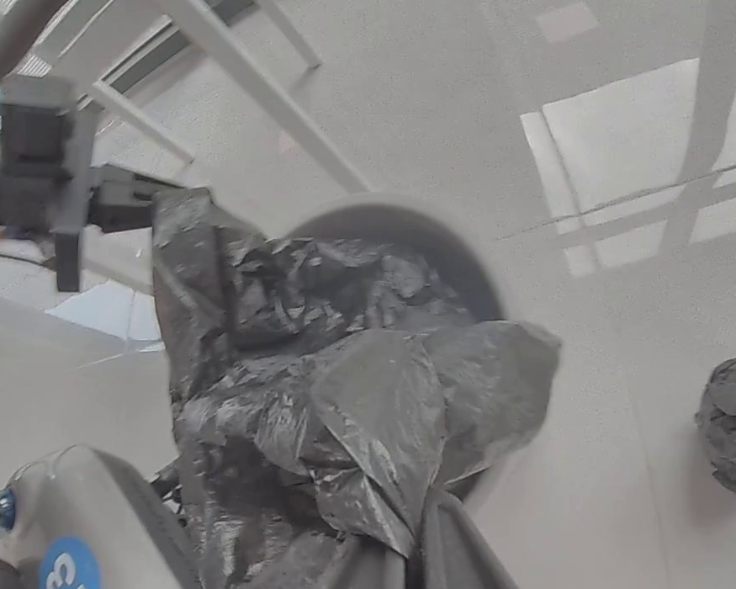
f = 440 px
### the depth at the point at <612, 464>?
approximately 34.8 centimetres

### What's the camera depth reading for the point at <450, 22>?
approximately 64.3 centimetres

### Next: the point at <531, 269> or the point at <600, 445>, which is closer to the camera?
the point at <600, 445>

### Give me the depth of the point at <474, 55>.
approximately 59.2 centimetres

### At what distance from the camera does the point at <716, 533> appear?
approximately 28.2 centimetres

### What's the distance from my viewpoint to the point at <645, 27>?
approximately 46.2 centimetres

